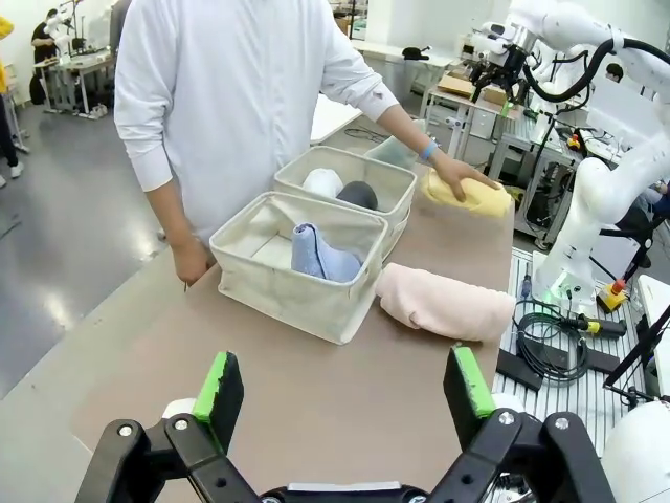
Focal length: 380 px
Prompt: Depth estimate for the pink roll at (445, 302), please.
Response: ~0.639 metres

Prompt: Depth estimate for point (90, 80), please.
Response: ~3.774 metres

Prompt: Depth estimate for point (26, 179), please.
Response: ~2.662 metres

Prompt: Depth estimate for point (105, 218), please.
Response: ~2.307 metres

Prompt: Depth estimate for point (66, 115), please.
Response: ~3.823 metres

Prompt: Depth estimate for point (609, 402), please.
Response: ~0.719 metres

